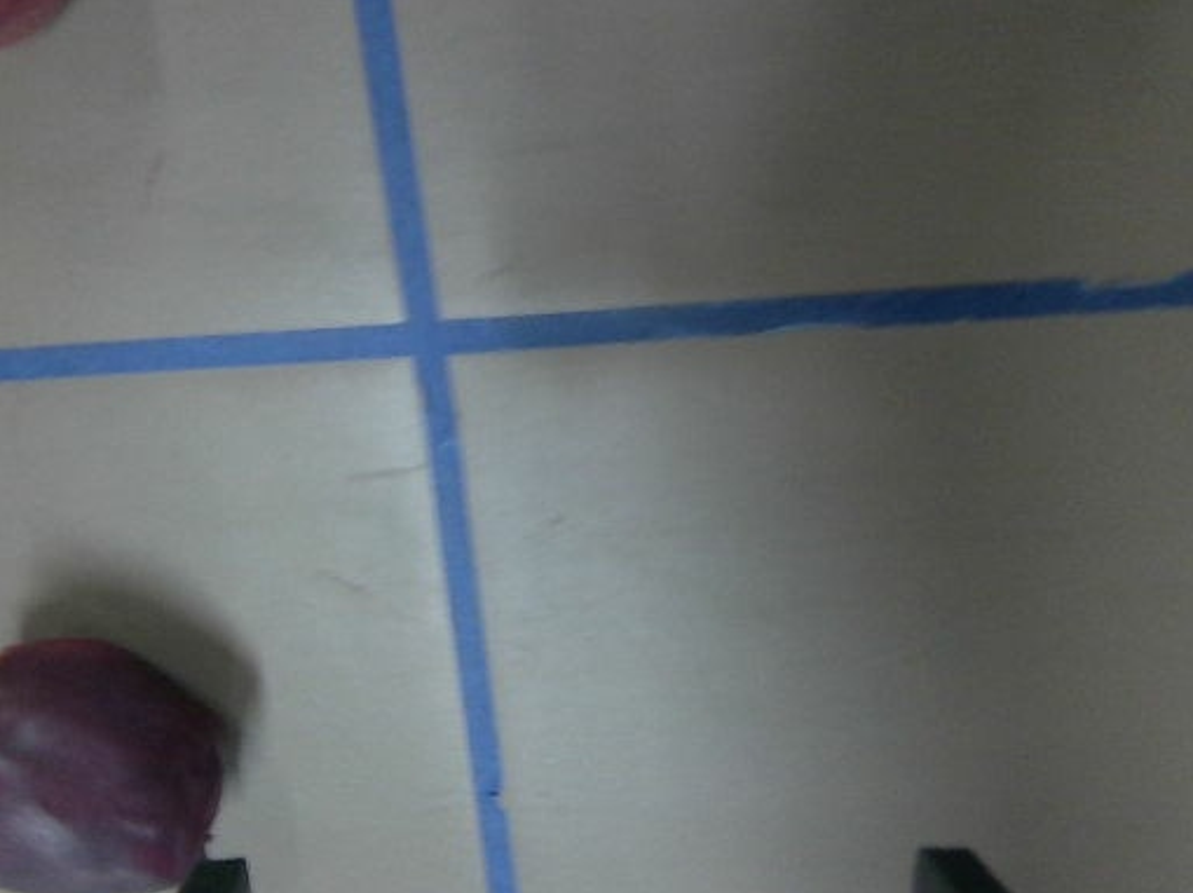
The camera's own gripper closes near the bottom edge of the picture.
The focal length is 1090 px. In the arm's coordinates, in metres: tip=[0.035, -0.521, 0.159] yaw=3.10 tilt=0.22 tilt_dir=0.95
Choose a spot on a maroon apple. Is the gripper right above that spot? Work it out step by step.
Maroon apple: at (76, 767)
Going straight down, the gripper lands at: (604, 517)
Error right in the image ~ -0.147 m
Error up in the image ~ -0.060 m
Image right, in the arm's axes = (cos(yaw), sin(yaw)) = (cos(3.10), sin(3.10)) = (-0.999, 0.042)
Image up, in the arm's axes = (-sin(yaw), cos(yaw)) = (-0.042, -0.999)
Move = error right * image right + error up * image up = -0.147 * (-0.999, 0.042) + (-0.060) * (-0.042, -0.999) = (0.149, 0.054) m
Target = tip + move = (0.035, -0.521) + (0.149, 0.054) = (0.184, -0.467) m
Distance to move = sqrt(0.149**2 + 0.054**2) = 0.158 m
Lined up (within 0.02 m)? 0.158 >= 0.02, so no
